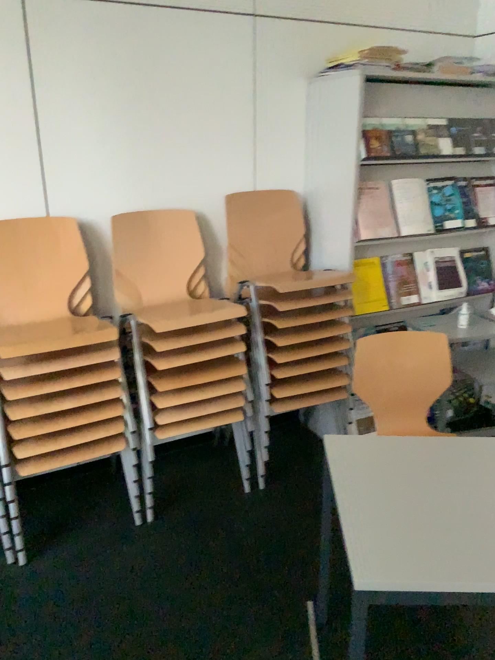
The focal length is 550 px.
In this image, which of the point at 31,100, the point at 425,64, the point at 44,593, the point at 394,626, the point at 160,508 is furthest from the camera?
the point at 425,64

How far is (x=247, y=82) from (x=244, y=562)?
6.96ft

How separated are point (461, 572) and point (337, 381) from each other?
1.47 metres

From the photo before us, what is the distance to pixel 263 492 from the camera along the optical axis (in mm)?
2611

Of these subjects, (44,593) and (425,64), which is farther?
(425,64)

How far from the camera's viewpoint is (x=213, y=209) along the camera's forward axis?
106 inches

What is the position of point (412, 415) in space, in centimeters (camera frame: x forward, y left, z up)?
(234, -71, -39)

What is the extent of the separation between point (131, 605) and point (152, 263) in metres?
1.39

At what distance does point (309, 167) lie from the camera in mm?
2744

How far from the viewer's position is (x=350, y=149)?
2.59m

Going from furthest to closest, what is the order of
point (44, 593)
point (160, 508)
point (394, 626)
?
point (160, 508) → point (44, 593) → point (394, 626)

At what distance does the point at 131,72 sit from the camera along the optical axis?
7.66 ft

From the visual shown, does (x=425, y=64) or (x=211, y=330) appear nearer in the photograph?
(x=211, y=330)

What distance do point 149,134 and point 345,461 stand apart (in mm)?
1679

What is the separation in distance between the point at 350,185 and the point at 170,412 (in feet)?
4.52

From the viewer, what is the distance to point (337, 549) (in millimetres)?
2062

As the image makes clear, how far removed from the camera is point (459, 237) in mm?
2914

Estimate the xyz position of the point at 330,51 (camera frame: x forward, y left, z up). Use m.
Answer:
(2.71, -0.41, 1.34)

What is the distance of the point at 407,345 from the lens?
235cm

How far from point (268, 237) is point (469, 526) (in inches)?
69.6

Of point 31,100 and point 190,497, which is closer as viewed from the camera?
point 31,100

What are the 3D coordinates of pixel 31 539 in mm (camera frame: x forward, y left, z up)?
(2316, 911, -913)

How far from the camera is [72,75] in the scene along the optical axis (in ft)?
7.34
